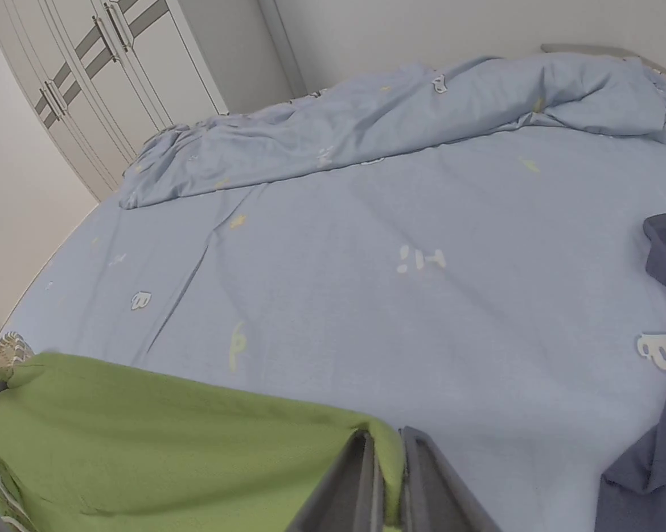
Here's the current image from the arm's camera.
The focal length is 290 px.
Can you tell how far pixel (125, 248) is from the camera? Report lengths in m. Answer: 0.578 metres
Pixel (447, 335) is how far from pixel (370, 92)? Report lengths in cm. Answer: 51.6 centimetres
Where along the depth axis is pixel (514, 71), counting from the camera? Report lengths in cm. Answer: 39.1 centimetres
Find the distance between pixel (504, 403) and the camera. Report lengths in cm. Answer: 16.2 centimetres
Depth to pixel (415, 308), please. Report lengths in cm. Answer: 23.9 centimetres
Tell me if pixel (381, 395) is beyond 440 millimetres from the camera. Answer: no
